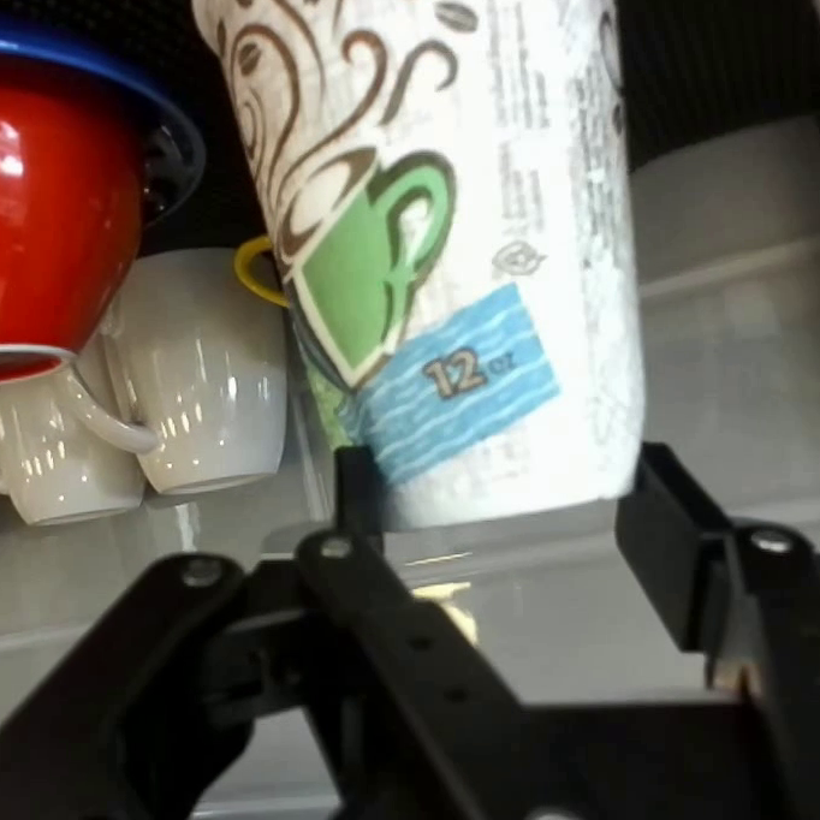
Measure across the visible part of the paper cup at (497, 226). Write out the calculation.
Actual size ≈ 6.3 cm
Edge pixels: (274, 243), (629, 216)
Size in pixels = √((629 - 274)² + (243 - 216)²) = 356 px
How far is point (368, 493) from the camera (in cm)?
14.5
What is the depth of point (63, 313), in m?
0.212
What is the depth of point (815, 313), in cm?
35.2
